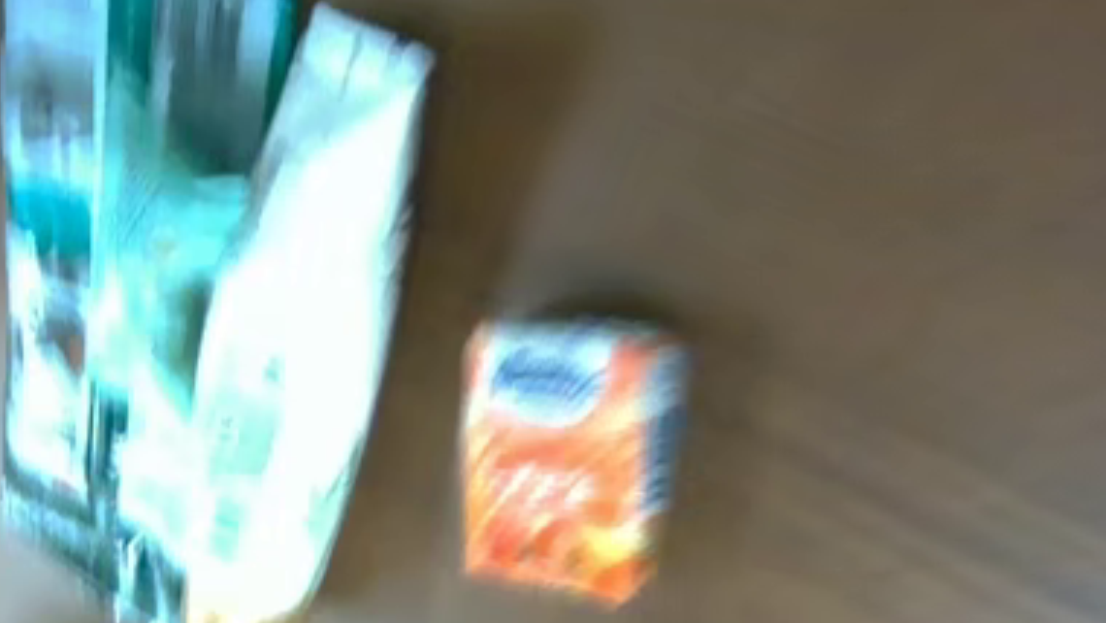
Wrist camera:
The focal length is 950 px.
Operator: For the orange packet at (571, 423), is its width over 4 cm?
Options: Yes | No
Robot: Yes
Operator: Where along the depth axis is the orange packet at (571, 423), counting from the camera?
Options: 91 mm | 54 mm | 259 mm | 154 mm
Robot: 259 mm
